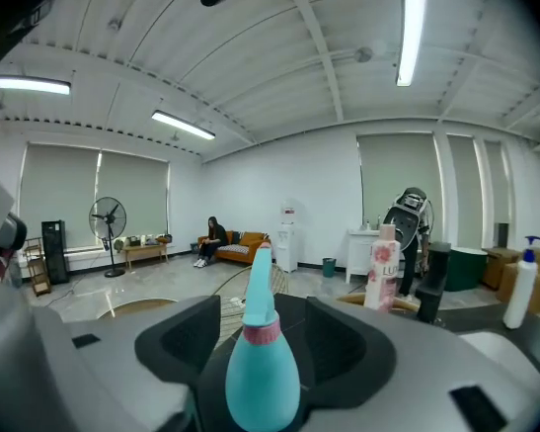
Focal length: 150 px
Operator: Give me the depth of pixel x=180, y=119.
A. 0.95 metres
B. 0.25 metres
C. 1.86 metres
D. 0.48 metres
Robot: C
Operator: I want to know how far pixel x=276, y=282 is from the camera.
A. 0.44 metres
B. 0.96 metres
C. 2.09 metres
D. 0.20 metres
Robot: C
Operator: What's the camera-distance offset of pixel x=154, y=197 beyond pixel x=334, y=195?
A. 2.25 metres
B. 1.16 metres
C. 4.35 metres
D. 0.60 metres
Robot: D
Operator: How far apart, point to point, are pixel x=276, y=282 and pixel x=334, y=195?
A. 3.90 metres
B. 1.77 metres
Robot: B
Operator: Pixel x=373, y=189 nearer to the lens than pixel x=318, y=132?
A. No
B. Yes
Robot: B
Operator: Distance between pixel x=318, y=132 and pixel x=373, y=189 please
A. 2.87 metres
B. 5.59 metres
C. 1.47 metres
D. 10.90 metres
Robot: C
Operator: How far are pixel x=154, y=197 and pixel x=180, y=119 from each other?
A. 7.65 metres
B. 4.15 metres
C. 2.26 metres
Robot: C
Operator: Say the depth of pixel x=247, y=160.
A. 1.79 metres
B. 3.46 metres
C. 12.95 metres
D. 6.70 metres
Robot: B
